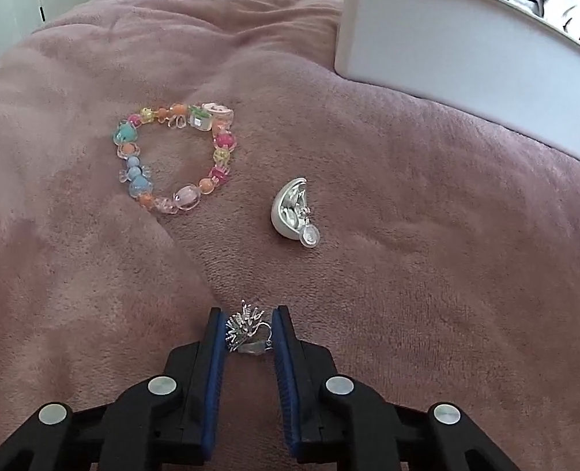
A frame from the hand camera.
Point (62, 349) and point (72, 176): which is further from the camera? Reply in plain English.
Answer: Of point (62, 349) and point (72, 176), the camera is farther from point (72, 176).
What is the true 3D distance from point (21, 119) to point (232, 78)? Reply in plain English.
Answer: The real-world distance between point (21, 119) and point (232, 78) is approximately 14.0 cm.
How do point (73, 170) and point (232, 78) compare, which is closer to the camera? Reply in plain English.
Answer: Looking at point (73, 170) and point (232, 78), the camera sits closer to point (73, 170).
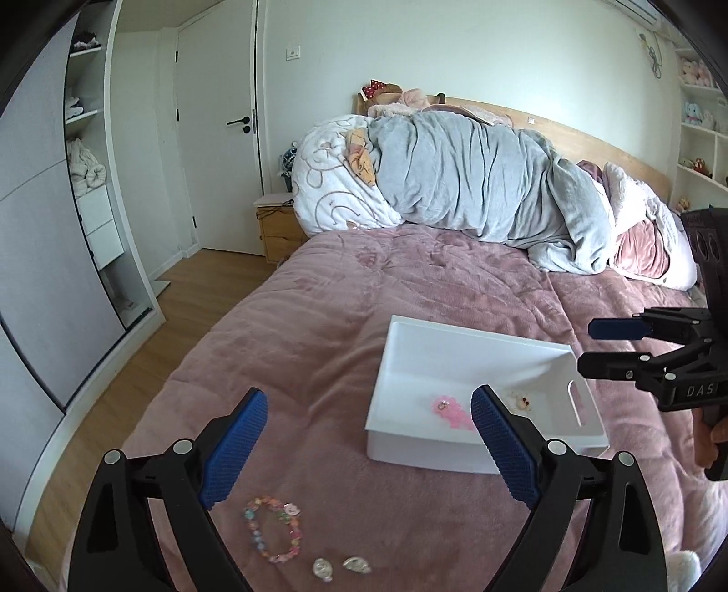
Point (255, 329) and point (477, 298): which is further from the camera? Reply in plain English.
Answer: Of point (255, 329) and point (477, 298), the camera is farther from point (477, 298).
What is the true 3D distance from point (335, 409) to point (519, 239)? Reply in plain English.
Answer: The real-world distance between point (335, 409) and point (519, 239) is approximately 80.3 cm.
How do point (479, 364) and point (418, 439) compare, which is closer to the camera? Reply in plain English.
Answer: Looking at point (479, 364) and point (418, 439), the camera sits closer to point (418, 439).
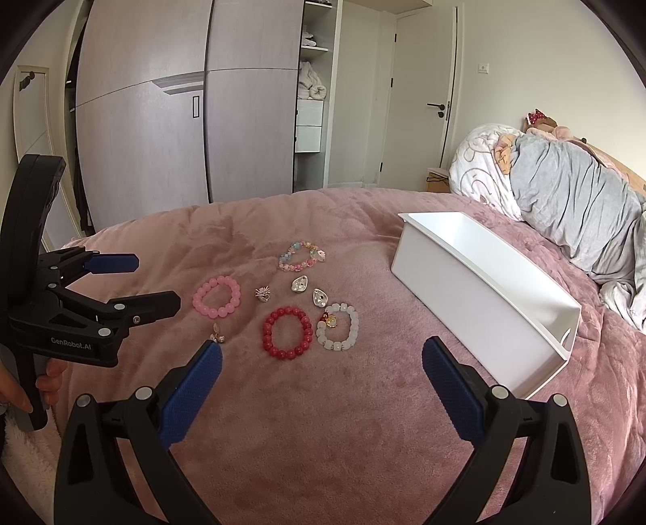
Point (156, 306) and point (352, 114): which is further from the camera? Reply in plain English.
Answer: Of point (156, 306) and point (352, 114), the camera is farther from point (352, 114).
What is the true 3D distance from point (228, 175) to point (352, 114)? Reply in plain English.
Answer: The real-world distance between point (228, 175) and point (352, 114) is approximately 140.1 cm.
How do point (324, 429) and point (203, 129) compare, which is closer to the camera? Reply in plain English.
Answer: Looking at point (324, 429) and point (203, 129), the camera sits closer to point (324, 429).
